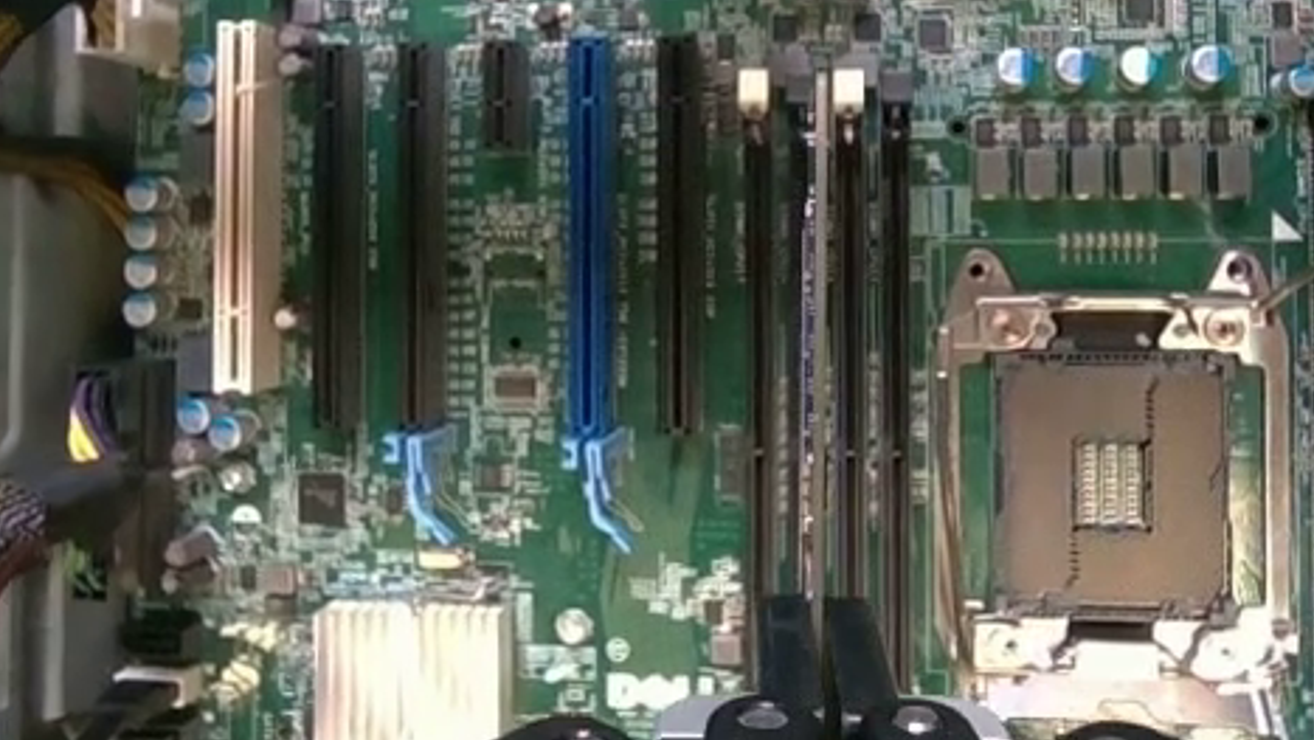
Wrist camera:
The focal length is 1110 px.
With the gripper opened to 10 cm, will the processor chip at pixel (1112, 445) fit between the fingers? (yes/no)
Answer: Yes
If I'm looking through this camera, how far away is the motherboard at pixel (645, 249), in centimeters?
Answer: 25.9
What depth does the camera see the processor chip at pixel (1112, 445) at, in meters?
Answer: 0.246
